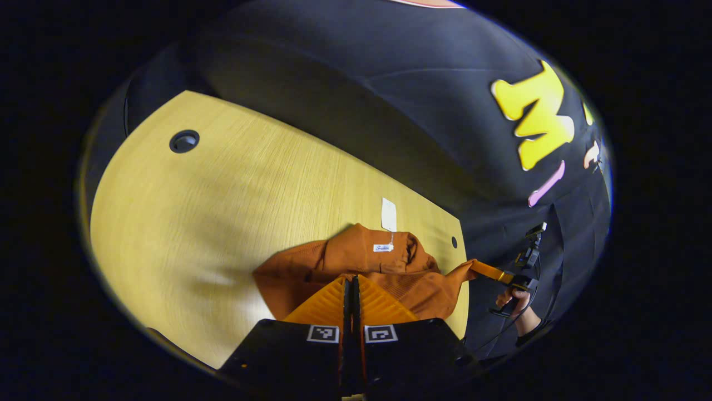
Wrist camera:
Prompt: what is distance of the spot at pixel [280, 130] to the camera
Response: 0.309 m

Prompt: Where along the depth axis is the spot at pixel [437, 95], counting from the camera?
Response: 0.242 m

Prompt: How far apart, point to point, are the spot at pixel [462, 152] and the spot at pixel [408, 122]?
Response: 0.183 m

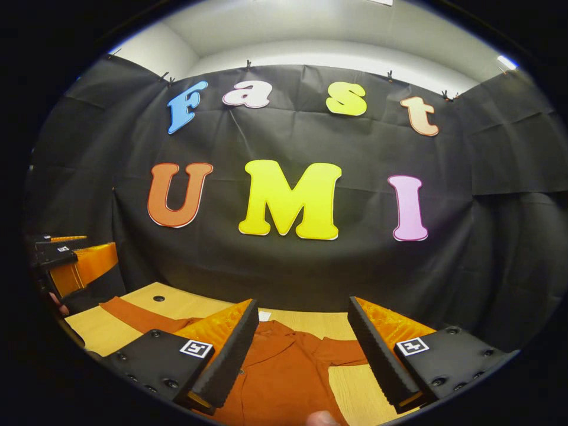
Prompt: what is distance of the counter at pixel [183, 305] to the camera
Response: 0.613 m

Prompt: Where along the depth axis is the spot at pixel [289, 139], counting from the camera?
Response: 0.752 m

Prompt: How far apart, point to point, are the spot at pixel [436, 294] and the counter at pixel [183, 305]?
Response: 1.148 m

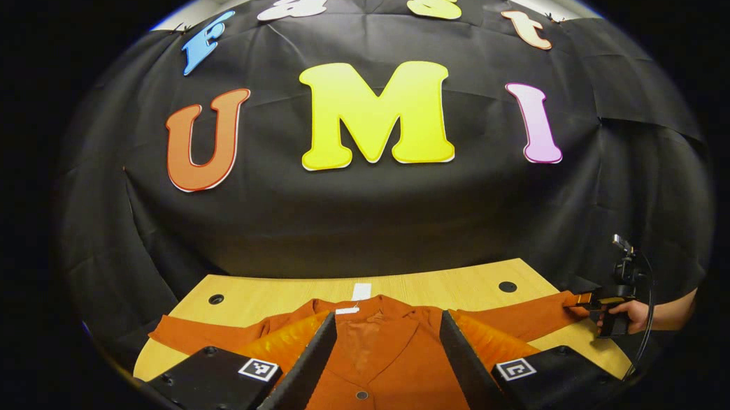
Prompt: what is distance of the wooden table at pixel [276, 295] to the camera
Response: 0.557 m

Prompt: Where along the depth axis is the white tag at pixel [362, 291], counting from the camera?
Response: 0.567 m

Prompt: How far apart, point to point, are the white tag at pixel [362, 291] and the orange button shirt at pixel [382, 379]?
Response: 0.318 m

